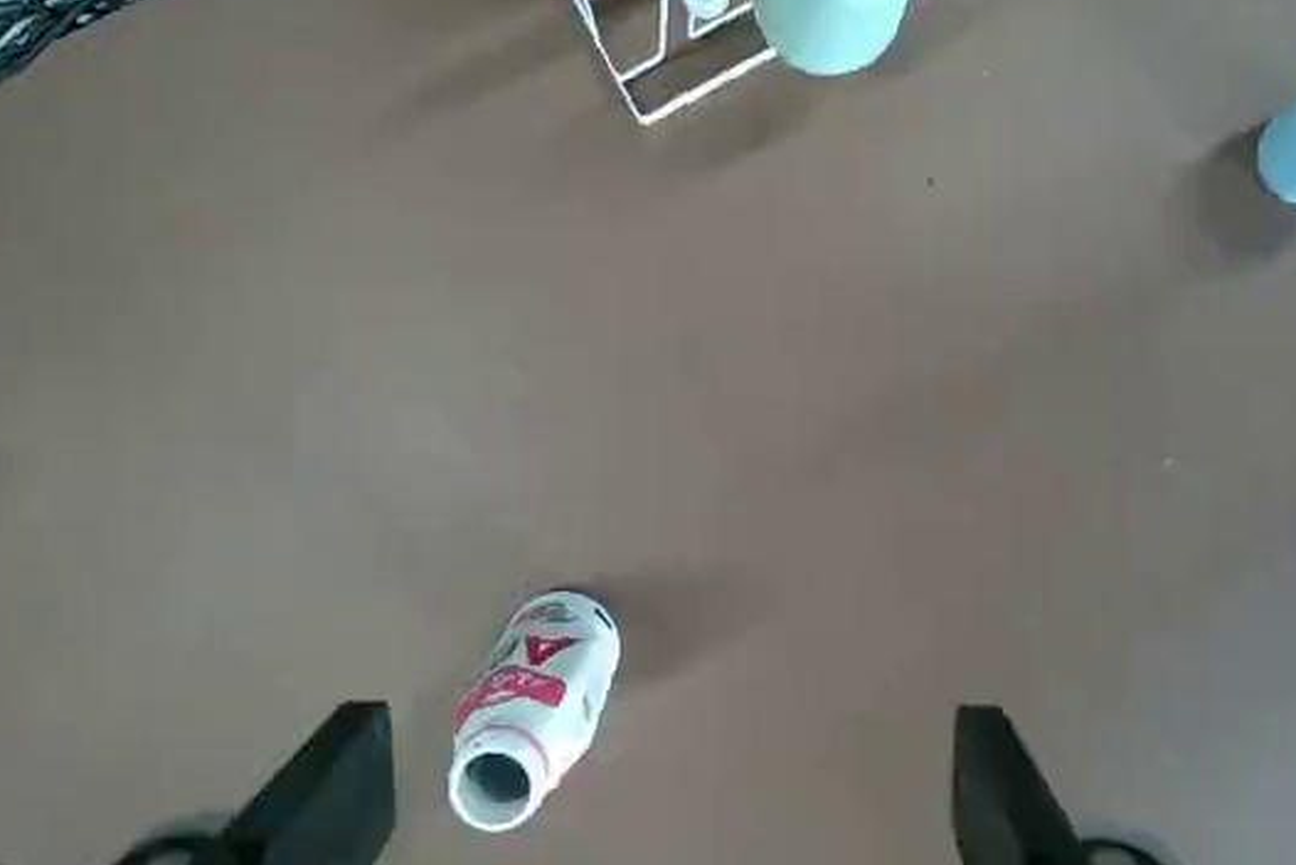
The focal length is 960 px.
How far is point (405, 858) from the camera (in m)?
0.577
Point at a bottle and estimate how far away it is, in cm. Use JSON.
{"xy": [530, 701], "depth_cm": 42.1}
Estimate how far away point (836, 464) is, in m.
0.573
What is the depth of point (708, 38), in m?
0.554
